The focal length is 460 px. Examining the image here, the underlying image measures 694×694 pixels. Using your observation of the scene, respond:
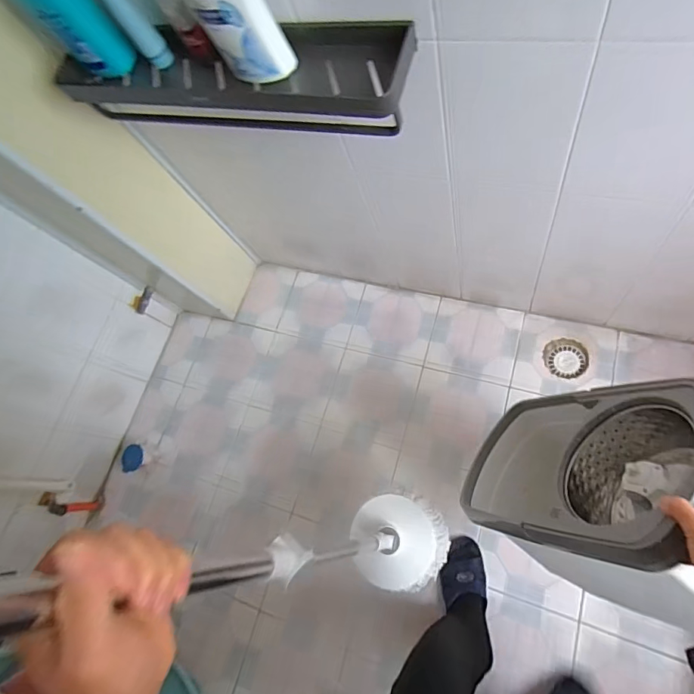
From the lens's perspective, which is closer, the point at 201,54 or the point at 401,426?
the point at 201,54

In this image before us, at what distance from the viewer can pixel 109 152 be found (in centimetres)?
109.8

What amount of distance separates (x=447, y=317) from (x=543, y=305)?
277mm

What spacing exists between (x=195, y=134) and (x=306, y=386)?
79.0 centimetres

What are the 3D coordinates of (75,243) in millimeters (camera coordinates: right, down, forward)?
(-763, -297, 1303)

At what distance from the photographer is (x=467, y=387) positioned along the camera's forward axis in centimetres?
133.1

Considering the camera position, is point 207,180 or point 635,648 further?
point 207,180

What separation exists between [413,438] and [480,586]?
393 mm

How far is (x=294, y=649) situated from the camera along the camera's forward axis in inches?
51.29

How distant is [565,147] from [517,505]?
838mm

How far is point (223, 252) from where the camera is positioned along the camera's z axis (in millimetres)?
1520

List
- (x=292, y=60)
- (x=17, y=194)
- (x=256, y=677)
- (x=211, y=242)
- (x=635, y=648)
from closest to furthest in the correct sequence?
(x=292, y=60) → (x=635, y=648) → (x=17, y=194) → (x=256, y=677) → (x=211, y=242)

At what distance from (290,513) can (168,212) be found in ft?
3.078

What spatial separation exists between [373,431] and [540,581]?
1.825 feet

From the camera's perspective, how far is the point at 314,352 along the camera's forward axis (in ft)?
4.852

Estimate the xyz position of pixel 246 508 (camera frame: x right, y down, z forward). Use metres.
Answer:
(-0.286, 0.458, 1.360)

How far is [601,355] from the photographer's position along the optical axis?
1252 millimetres

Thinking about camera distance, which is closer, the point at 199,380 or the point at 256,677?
the point at 256,677

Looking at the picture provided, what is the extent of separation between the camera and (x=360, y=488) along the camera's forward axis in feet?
4.356

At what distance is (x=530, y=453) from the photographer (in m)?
0.947

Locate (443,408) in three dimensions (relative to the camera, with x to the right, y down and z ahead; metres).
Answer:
(0.281, 0.175, 1.338)

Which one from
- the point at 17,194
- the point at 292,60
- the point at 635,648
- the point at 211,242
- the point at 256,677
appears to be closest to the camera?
the point at 292,60

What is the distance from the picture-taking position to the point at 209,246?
1492mm
